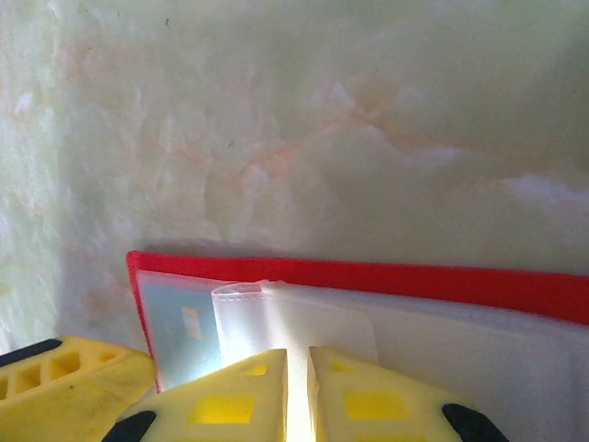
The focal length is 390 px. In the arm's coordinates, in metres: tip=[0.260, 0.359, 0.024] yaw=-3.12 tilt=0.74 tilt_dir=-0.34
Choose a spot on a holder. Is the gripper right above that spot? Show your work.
Holder: pixel (389, 277)
Going straight down, the gripper lands at: (326, 347)
Offset right in the picture ≈ 0.017 m
Offset up in the picture ≈ 0.023 m
Picture right, in the arm's axes = (cos(yaw), sin(yaw)) = (cos(-3.12), sin(-3.12)) = (-1.000, -0.022)
Picture up, in the arm's axes = (-sin(yaw), cos(yaw)) = (0.022, -1.000)
Move = offset right × picture right + offset up × picture up = 0.017 × (-1.000, -0.022) + 0.023 × (0.022, -1.000) = (-0.016, -0.023) m
Goal = tip + move = (0.260, 0.359) + (-0.016, -0.023) = (0.244, 0.336) m
Distance to move = √((-0.016)² + (-0.023)²) = 0.028 m
Lined up (within 0.02 m)? 0.028 ≥ 0.02, so no
